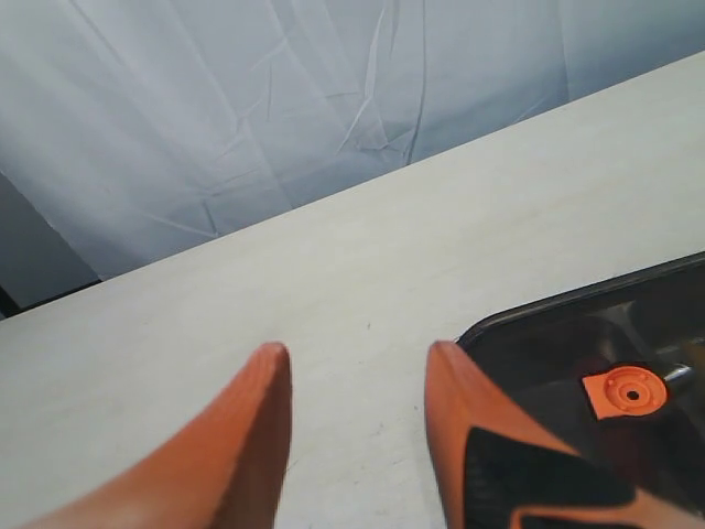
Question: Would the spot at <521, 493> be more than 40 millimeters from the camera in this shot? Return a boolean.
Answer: True

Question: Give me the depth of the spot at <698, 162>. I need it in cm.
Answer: 50.5 centimeters.

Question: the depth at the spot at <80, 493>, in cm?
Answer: 44.3 centimeters.

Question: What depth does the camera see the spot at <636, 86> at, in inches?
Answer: 25.2 inches.

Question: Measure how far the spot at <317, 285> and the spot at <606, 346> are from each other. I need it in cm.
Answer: 27.7 centimeters.

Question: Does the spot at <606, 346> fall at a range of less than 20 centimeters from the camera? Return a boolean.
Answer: False

